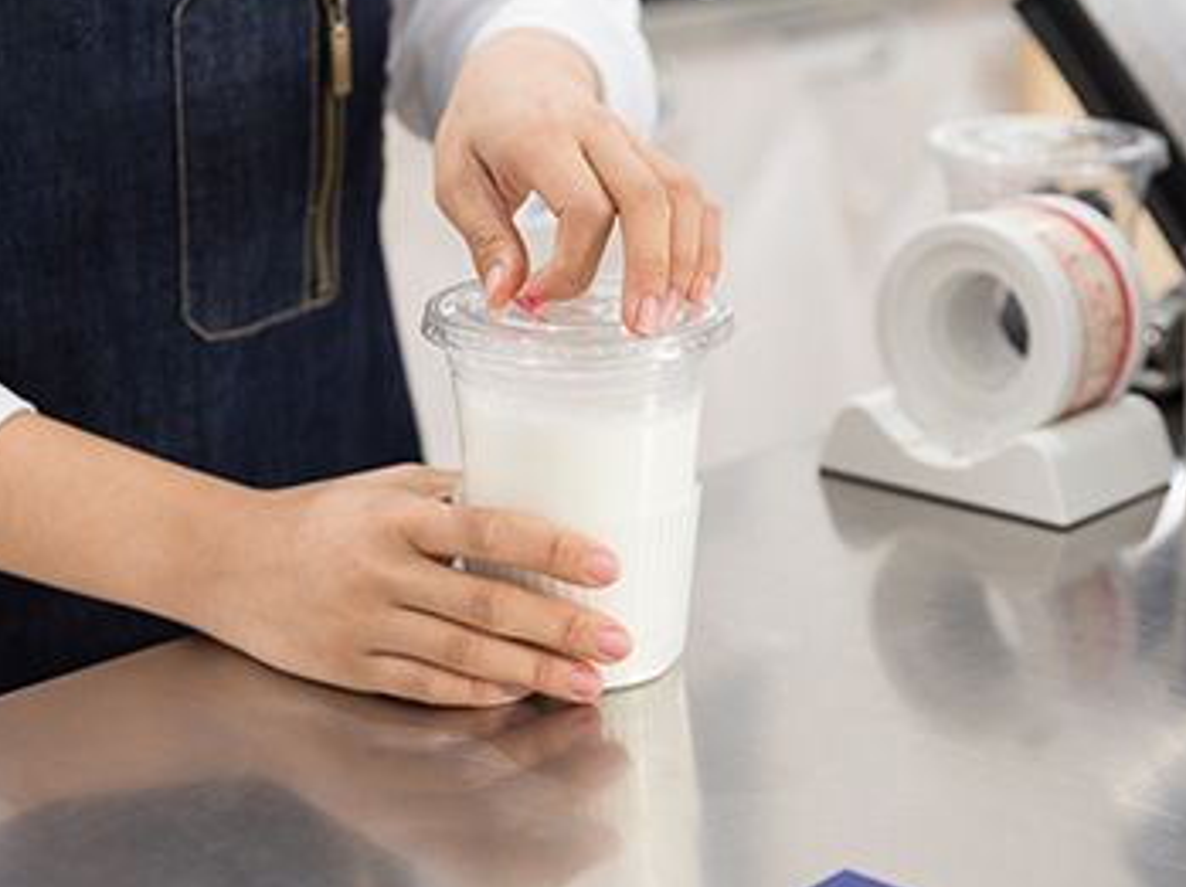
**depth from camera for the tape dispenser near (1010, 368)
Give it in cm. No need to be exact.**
Approximately 134 cm.

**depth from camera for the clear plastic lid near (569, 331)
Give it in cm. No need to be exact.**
Approximately 110 cm.

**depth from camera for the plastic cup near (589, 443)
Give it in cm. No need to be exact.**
Approximately 109 cm.

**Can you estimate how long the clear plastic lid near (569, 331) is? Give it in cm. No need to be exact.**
Approximately 10 cm.

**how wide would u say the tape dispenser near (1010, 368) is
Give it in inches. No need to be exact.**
Approximately 4 in.

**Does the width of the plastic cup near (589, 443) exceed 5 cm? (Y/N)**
Y.

